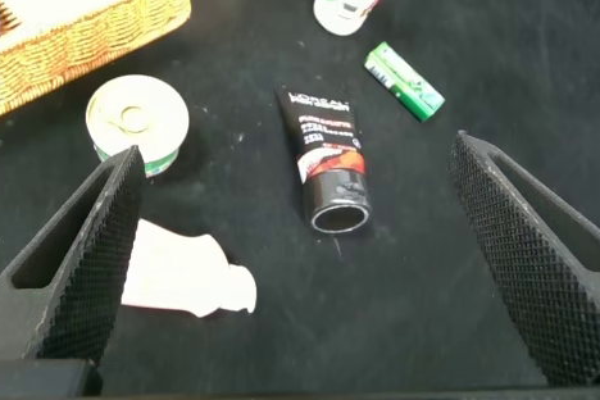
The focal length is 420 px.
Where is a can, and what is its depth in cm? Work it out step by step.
Location: (136, 109)
Endpoints: (88, 103), (183, 139)
Apparent size = √((183 − 88)² + (139 − 103)²) = 102 px
Real size ≈ 6.5 cm
Distance from the camera = focal length × real size ÷ apparent size = 420 × 6.5 ÷ 102 = 26.8 cm
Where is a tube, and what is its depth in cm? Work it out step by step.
Location: (318, 118)
Endpoints: (297, 164), (361, 149)
Apparent size = √((361 − 297)² + (164 − 149)²) = 66 px
Real size ≈ 5.0 cm
Distance from the camera = focal length × real size ÷ apparent size = 420 × 5.0 ÷ 66 = 31.8 cm
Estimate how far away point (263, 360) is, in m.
0.27
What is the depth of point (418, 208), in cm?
35.4
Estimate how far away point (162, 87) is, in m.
0.29
